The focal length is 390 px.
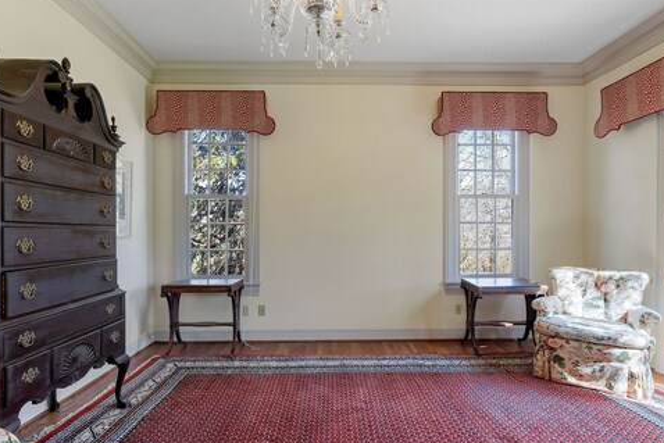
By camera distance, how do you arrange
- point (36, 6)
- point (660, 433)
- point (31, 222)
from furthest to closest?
point (36, 6), point (660, 433), point (31, 222)

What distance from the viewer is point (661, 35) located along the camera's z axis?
329cm

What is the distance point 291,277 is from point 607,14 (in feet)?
12.1

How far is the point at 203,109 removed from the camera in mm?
4178

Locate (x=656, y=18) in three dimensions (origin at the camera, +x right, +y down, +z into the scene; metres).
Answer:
(2.68, -1.66, 3.28)

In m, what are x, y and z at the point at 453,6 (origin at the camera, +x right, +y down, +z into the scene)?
(0.96, -1.70, 3.17)

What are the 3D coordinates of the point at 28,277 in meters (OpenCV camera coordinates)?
(-1.38, 0.26, 1.78)

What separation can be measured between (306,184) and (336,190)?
0.34 m

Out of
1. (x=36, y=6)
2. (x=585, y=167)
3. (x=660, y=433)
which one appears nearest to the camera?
(x=660, y=433)

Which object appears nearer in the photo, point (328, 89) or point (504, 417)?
point (504, 417)

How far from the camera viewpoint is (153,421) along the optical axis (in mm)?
2425

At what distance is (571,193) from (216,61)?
4.10 metres

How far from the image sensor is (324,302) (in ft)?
13.8

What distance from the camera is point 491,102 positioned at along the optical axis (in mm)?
4210

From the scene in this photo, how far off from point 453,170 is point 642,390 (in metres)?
2.53

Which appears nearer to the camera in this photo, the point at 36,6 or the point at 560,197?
the point at 36,6

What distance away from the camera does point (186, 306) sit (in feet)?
13.8

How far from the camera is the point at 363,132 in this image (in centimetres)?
428

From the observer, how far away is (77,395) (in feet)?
9.40

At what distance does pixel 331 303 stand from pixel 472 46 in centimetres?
295

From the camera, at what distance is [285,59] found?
13.5 feet

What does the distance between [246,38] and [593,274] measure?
377cm

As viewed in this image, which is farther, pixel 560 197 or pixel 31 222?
pixel 560 197
